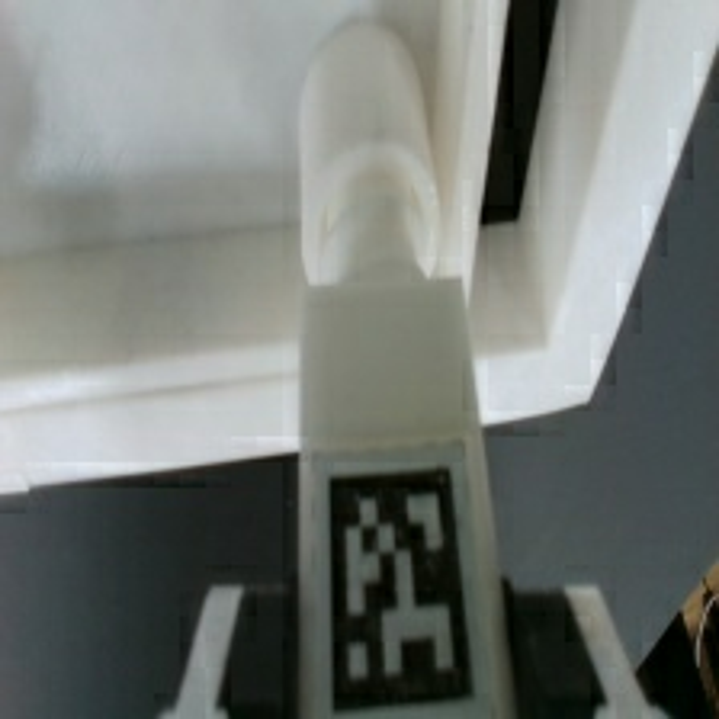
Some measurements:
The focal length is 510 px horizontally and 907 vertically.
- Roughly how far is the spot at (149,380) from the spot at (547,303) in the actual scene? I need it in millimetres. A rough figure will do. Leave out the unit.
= 111
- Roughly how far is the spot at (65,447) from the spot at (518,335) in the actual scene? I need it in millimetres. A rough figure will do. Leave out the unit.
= 131
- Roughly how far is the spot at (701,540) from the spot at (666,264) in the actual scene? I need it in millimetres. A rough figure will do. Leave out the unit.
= 155
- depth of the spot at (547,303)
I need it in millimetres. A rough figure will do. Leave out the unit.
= 144
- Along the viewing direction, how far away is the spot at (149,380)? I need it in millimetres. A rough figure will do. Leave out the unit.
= 138
